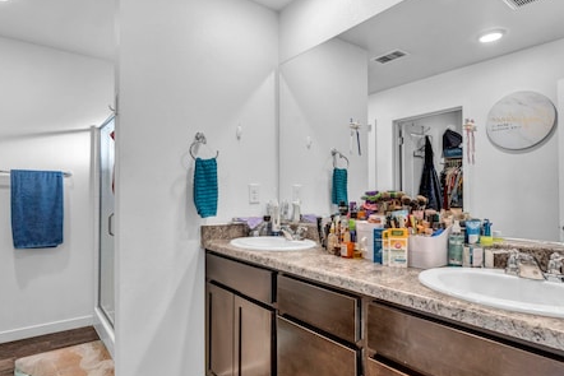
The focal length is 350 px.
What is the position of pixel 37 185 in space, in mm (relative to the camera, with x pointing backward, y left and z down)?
(-2771, 1971, -14)

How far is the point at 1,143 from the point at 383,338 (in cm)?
314

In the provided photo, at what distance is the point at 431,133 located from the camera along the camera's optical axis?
1532mm

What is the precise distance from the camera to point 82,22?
2539mm

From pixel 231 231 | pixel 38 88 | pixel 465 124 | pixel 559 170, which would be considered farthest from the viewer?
pixel 38 88

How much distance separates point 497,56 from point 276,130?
1344mm

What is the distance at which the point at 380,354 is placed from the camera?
1010 mm

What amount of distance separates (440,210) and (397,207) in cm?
20

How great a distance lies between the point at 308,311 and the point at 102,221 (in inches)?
89.5

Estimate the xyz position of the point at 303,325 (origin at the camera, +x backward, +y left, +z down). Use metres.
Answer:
(-1.29, -0.08, 0.53)

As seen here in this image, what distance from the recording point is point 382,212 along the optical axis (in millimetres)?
1630

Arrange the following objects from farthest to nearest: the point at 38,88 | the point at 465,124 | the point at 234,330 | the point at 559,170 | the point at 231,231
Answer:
the point at 38,88 → the point at 231,231 → the point at 234,330 → the point at 465,124 → the point at 559,170

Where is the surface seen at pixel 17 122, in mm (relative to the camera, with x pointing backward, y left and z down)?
(-2779, 2124, -514)

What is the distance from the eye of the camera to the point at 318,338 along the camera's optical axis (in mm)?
1207

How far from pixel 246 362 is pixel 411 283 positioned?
3.14 feet

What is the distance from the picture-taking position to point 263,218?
7.23 ft

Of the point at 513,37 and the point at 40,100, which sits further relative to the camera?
the point at 40,100

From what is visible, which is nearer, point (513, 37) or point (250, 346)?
point (513, 37)

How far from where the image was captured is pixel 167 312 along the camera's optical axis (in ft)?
6.15

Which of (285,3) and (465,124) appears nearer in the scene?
(465,124)

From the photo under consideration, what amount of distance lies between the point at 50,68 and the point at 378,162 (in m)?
2.82

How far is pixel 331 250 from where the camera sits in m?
1.64

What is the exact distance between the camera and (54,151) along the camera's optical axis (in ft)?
9.58
